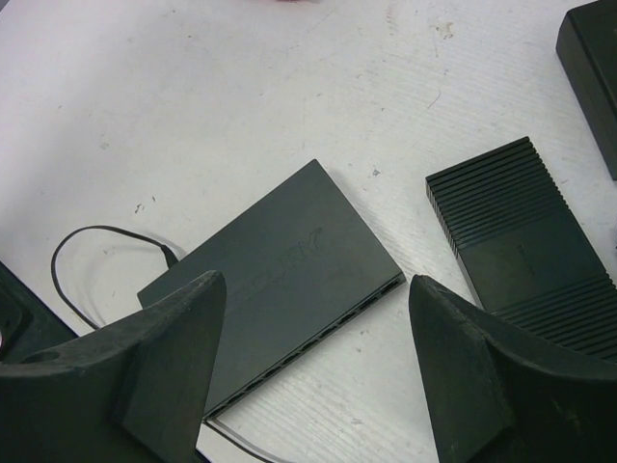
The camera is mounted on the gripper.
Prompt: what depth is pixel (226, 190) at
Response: Looks like 333 mm.

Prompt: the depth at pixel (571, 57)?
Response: Depth: 258 mm.

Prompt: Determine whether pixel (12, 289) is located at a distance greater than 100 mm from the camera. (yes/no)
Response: Yes.

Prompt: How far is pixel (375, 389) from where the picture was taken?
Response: 252 mm or so.

